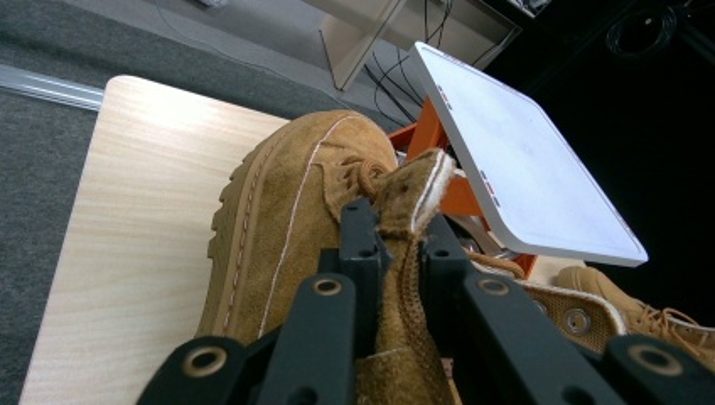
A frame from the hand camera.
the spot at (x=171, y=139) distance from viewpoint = 14.3 in
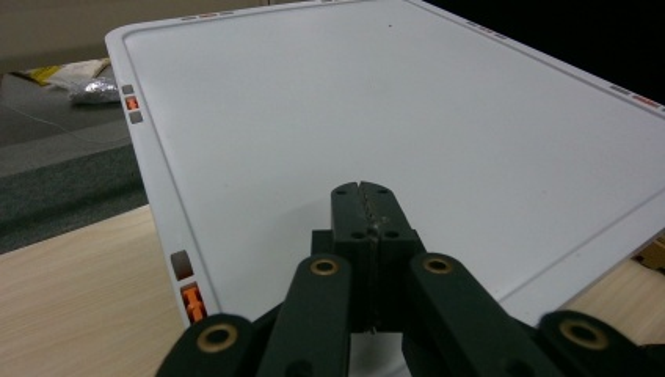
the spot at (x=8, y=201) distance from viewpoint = 44.2 in
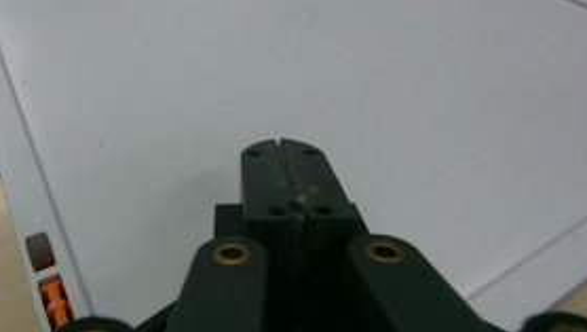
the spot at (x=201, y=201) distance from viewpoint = 3.8 in
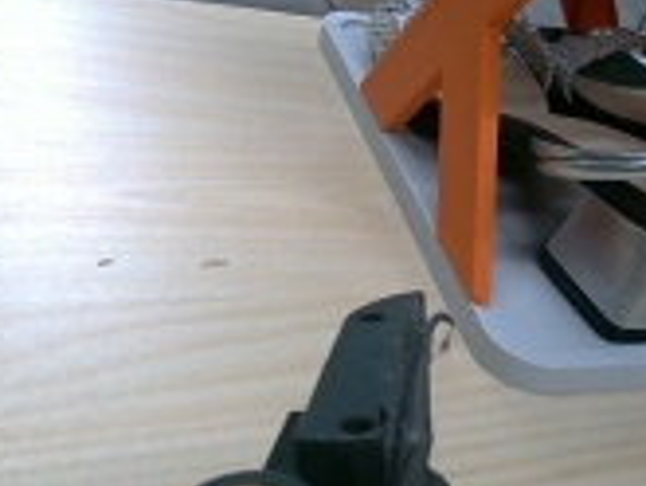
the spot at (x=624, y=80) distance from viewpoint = 17.1 in
